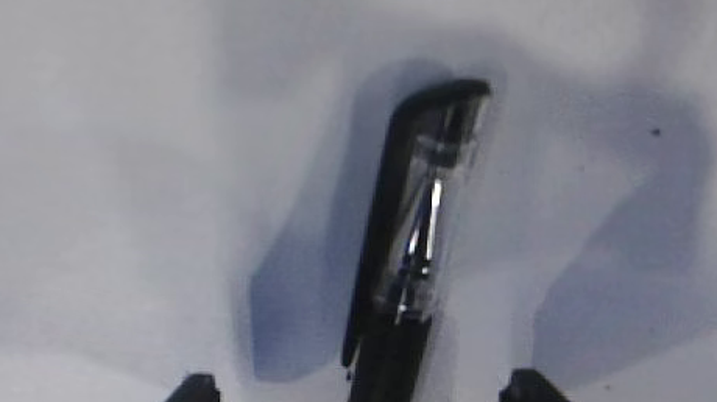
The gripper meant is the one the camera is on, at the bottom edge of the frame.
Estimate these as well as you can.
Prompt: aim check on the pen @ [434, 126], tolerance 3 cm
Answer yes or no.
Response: no

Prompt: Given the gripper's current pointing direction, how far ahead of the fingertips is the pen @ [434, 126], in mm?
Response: 6 mm

